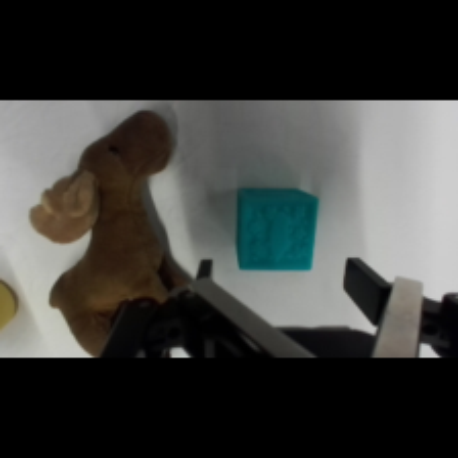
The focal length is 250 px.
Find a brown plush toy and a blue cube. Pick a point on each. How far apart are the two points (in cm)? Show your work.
Brown plush toy: pixel (125, 260), depth ≈ 17.9 cm
Blue cube: pixel (277, 227), depth ≈ 16.9 cm
Offset in the image plane ≈ 11.0 cm
Depth offset = 17.9 − 16.9 = 1.0 cm
Distance = √(offset in the image plane² + depth offset²) = √(11.0² + 1.0²) = 11.0 cm
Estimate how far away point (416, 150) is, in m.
0.206
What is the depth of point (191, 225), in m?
0.221
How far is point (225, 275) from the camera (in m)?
0.233
